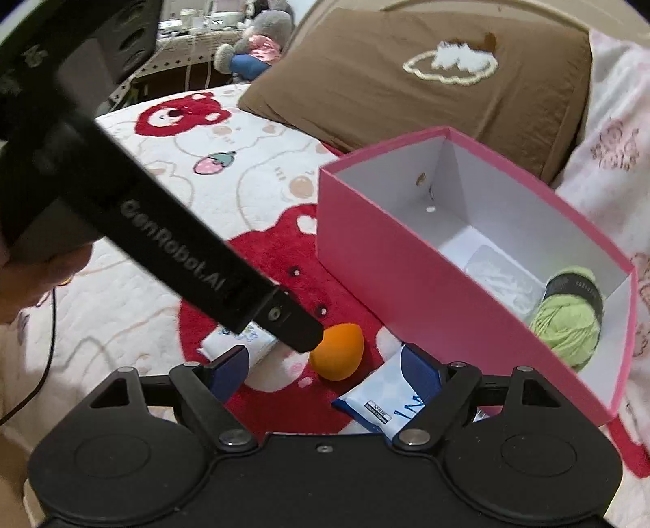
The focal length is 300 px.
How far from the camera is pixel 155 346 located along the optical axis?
224 millimetres

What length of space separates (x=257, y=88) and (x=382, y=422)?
0.646 m

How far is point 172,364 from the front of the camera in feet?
0.708

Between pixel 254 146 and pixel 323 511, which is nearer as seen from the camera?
pixel 323 511

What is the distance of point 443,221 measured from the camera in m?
0.359

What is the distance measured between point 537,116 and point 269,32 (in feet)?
3.423

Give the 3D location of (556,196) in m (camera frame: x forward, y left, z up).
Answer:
(0.240, -0.243, 0.090)

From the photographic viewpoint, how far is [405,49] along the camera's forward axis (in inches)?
14.80

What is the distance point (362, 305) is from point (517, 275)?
168 millimetres

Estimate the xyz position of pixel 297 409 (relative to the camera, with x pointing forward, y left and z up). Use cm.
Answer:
(21.3, 2.0, -9.5)

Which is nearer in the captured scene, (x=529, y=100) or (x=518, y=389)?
(x=518, y=389)

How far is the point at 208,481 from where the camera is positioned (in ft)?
0.145

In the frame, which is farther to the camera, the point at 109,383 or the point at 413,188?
the point at 413,188

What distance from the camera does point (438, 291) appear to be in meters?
0.186

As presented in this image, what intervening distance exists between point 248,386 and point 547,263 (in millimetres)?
343

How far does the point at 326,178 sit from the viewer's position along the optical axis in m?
0.223

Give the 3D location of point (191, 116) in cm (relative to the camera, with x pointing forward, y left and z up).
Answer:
(53.9, 28.8, 35.8)

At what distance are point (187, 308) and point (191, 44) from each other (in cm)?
118.3

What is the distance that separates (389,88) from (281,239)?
28.8cm

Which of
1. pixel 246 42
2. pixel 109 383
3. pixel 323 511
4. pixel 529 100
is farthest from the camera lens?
pixel 246 42

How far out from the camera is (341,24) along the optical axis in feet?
1.599

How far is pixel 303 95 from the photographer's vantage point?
1.555ft

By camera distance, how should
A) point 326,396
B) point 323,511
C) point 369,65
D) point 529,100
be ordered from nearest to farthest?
1. point 323,511
2. point 326,396
3. point 529,100
4. point 369,65
